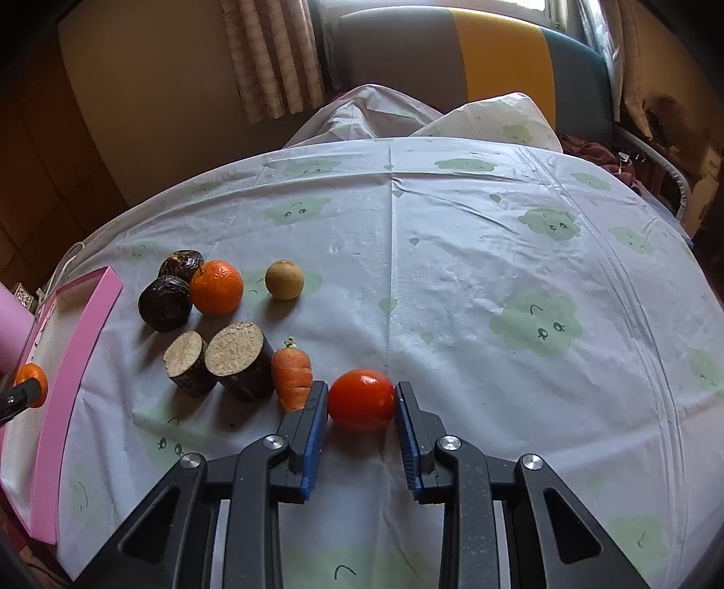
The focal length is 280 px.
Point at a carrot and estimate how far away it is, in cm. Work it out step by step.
Position in the image: (292, 374)
Edge pixels: (274, 383), (312, 372)
Apparent span = sqrt((312 - 274)**2 + (383 - 372)**2) = 40 px
Actual span ~ 1.9 cm
Depth = focal length * actual span / apparent span = 280 * 1.9 / 40 = 13.3 cm
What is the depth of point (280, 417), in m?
0.129
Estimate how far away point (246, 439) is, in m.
0.123
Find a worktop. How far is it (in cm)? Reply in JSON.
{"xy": [498, 272], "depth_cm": 16.7}
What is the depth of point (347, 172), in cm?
27.6
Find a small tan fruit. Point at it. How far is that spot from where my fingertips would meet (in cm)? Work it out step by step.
Where the fingertips would meet: pixel (362, 393), depth ~ 12.9 cm
Small tan fruit: pixel (284, 280), depth ~ 16.6 cm
Ahead = object depth - fingertip depth = 16.6 - 12.9 = 3.7 cm
Right of the fingertips ~ -4.8 cm
Down from the fingertips ~ -5.9 cm
Distance = sqrt(ahead**2 + right**2 + down**2) = sqrt(3.7**2 + (-4.8)**2 + (-5.9)**2) = 8.5 cm
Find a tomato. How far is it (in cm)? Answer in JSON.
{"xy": [362, 399], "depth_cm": 11.0}
